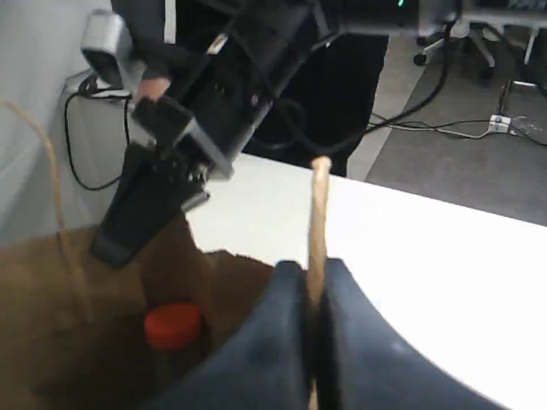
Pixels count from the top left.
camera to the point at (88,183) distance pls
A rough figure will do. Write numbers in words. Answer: one hundred fifty-six centimetres
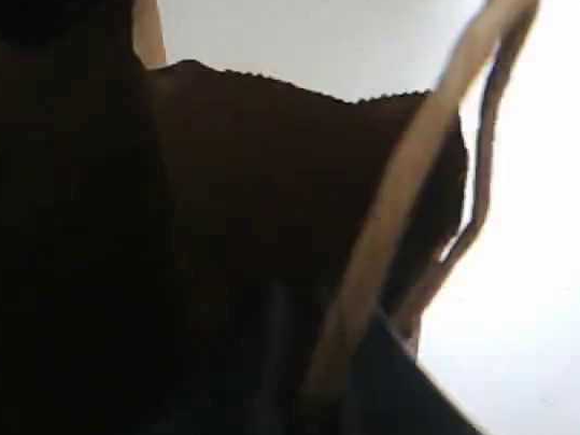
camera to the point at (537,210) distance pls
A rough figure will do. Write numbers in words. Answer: fifty-six centimetres
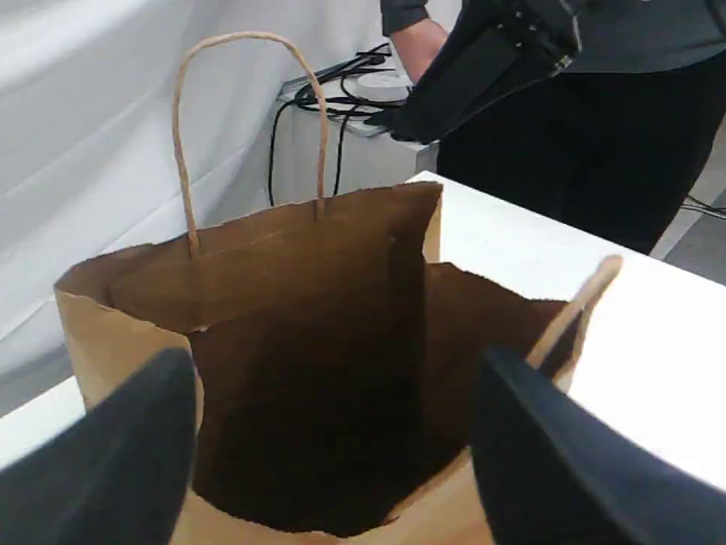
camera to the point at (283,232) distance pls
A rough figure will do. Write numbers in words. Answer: thirty-eight centimetres
